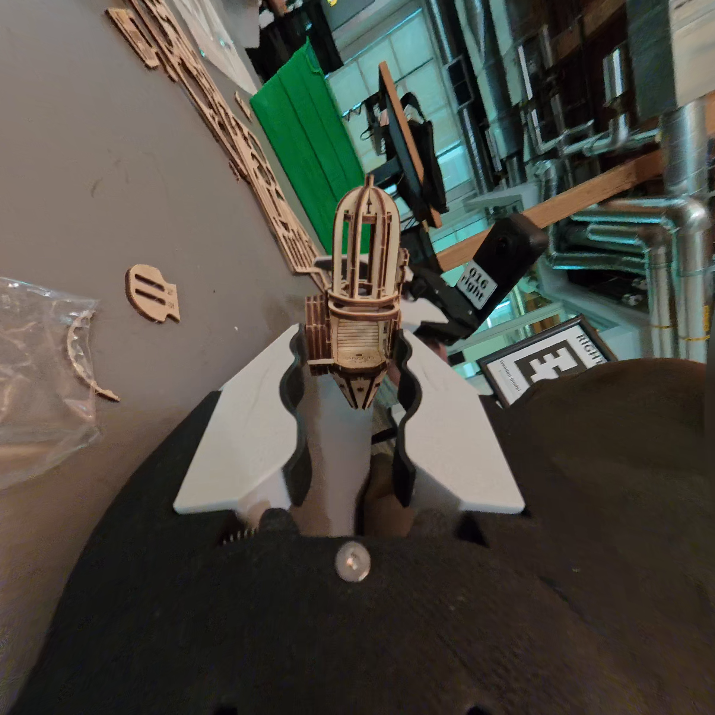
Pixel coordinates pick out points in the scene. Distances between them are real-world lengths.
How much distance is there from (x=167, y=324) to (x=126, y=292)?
19 millimetres

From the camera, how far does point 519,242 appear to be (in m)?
0.238

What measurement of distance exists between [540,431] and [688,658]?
0.513ft

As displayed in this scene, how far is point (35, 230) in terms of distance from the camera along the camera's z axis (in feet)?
0.323

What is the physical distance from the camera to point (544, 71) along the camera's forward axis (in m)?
3.361

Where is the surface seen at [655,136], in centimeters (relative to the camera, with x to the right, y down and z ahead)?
(215.4, -159.7, 217.1)

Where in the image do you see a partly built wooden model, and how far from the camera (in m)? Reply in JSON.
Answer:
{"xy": [361, 294], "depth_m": 0.141}

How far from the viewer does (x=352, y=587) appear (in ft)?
0.155

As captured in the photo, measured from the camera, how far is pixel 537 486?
6.6 cm

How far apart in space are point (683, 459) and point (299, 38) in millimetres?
3466

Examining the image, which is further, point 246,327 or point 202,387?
point 246,327

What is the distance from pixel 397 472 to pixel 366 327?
77 mm

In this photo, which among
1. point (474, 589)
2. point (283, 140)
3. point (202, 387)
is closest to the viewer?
point (474, 589)

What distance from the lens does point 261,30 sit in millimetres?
2336

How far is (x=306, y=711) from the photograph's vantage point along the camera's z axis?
0.037 meters

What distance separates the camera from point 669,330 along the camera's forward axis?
2.350 metres

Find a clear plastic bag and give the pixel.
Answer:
[42, 371]

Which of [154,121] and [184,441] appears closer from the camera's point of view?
[184,441]

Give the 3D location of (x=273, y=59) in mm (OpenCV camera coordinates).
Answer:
(-686, -2427, 2439)
